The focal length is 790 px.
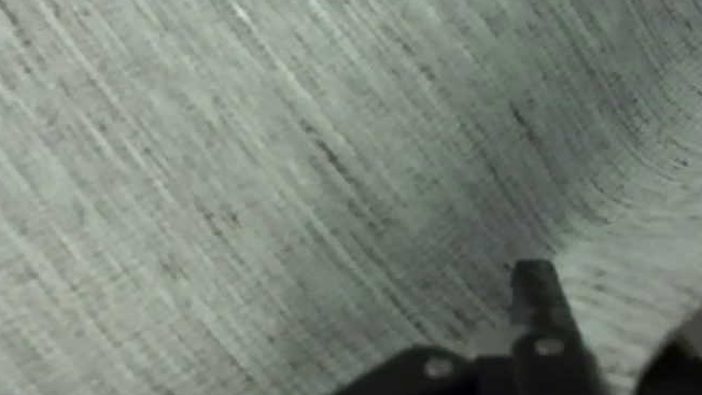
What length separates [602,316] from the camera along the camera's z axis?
133mm

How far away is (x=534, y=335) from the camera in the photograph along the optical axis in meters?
0.13

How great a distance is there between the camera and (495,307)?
0.627 feet

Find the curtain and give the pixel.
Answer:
(195, 93)

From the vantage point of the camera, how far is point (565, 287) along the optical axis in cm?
15.0
